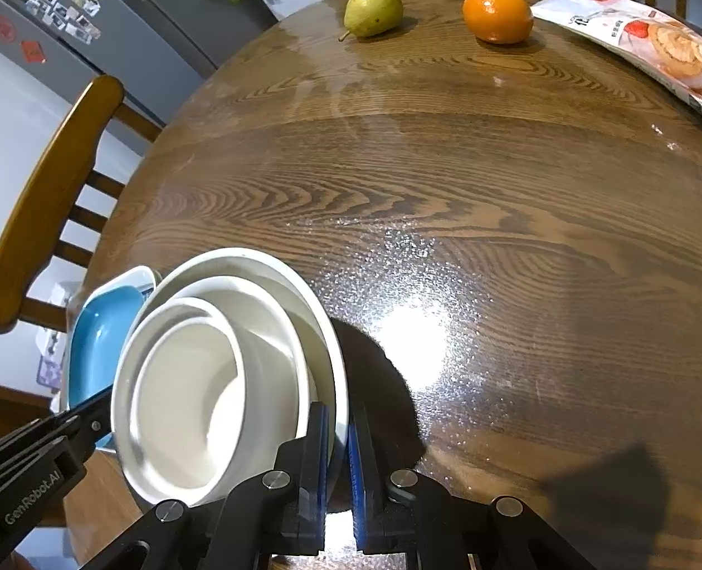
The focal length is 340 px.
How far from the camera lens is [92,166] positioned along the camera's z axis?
42.1cm

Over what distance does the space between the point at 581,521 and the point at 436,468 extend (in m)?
0.08

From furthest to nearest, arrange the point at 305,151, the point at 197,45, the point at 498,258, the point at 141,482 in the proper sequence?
1. the point at 197,45
2. the point at 305,151
3. the point at 498,258
4. the point at 141,482

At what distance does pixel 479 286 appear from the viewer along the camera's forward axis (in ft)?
0.53

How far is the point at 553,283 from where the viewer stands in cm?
14.7

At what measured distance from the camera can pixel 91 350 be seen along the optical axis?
9.70 inches

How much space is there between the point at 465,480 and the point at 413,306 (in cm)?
8.8

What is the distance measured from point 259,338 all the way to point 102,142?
1.85 m

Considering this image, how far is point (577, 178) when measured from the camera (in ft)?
0.53

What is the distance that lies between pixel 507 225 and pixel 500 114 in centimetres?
9.1

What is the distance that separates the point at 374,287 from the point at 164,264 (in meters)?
0.20

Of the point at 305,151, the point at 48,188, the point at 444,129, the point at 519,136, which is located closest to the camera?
the point at 519,136

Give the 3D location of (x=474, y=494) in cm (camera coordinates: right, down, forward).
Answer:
(5.6, 9.0, 12.4)

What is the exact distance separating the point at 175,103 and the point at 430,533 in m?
1.41

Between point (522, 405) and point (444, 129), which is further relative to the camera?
point (444, 129)

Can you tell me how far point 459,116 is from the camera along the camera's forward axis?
20.9 centimetres

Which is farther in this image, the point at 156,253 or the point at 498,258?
the point at 156,253

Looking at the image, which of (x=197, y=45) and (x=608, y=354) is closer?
(x=608, y=354)

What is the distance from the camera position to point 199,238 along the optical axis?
0.26 m

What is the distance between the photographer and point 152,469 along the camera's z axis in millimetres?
122

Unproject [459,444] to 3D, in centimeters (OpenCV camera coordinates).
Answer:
(5.0, 7.0, 13.6)

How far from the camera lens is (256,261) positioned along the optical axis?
0.14 m

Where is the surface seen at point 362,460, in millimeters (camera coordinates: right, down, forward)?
(4, 48, 86)
